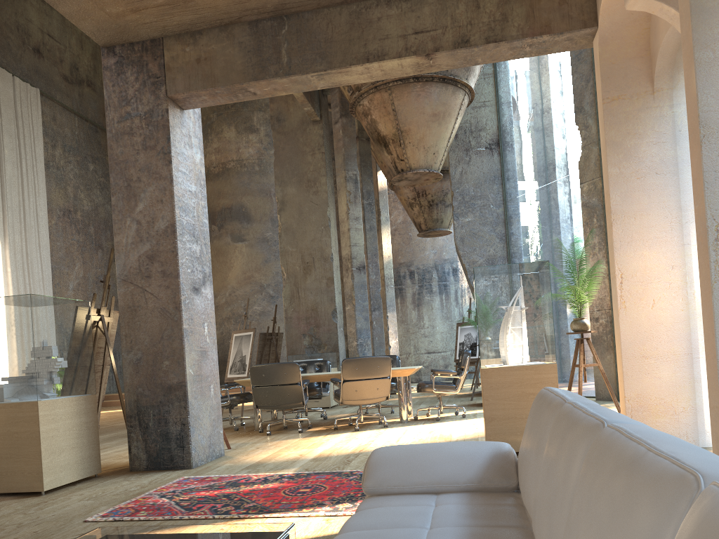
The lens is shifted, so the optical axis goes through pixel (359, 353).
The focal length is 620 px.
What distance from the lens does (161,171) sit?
550 centimetres

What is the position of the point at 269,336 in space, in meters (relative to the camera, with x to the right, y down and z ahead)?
(-1.86, -0.34, 12.85)

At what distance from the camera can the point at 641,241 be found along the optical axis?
483 cm

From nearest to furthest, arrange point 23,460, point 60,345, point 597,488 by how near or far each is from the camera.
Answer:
point 597,488 < point 23,460 < point 60,345

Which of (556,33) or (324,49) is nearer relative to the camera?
(556,33)

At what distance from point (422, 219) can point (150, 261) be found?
9.52 metres

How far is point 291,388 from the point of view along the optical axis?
753 centimetres

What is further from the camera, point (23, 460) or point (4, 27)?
point (4, 27)

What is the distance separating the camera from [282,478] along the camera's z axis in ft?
15.3

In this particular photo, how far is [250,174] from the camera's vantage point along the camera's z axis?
19.5 m

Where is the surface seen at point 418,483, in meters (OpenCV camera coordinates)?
(0.21, 0.47, 2.22)

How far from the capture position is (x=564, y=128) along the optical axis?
1023 inches

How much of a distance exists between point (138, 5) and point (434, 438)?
4.66 m

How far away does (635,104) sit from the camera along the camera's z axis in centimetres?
483

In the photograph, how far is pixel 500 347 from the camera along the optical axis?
3306 cm

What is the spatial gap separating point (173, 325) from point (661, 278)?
4.08 meters

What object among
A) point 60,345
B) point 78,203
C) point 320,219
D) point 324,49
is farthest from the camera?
point 60,345

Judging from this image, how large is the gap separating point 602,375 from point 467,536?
434 cm

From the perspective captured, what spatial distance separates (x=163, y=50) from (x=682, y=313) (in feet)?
16.1

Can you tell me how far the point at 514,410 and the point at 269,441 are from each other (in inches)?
124

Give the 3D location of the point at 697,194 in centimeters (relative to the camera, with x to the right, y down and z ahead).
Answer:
(167, -78, 305)

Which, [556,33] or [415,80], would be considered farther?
[415,80]

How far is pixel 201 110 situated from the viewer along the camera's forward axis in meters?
19.9
